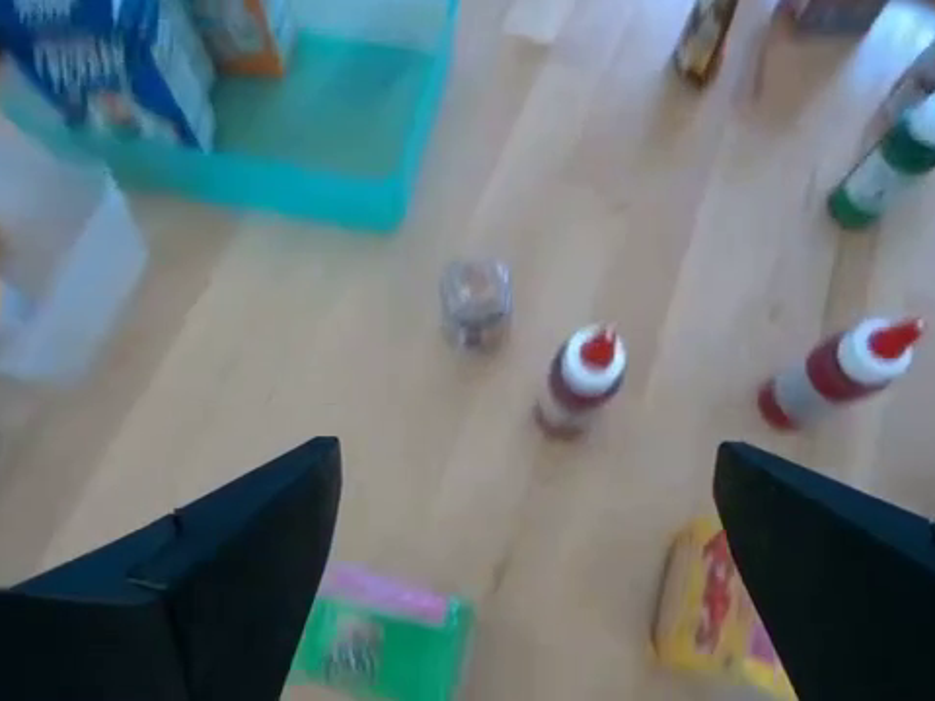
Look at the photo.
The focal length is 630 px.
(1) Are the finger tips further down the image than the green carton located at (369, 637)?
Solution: No.
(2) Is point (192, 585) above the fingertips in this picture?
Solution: No.
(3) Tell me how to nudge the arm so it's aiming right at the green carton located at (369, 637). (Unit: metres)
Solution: 0.045 m left and 0.111 m down, then it's aligned.
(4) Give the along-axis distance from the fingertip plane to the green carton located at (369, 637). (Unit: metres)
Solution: It's 0.076 m.
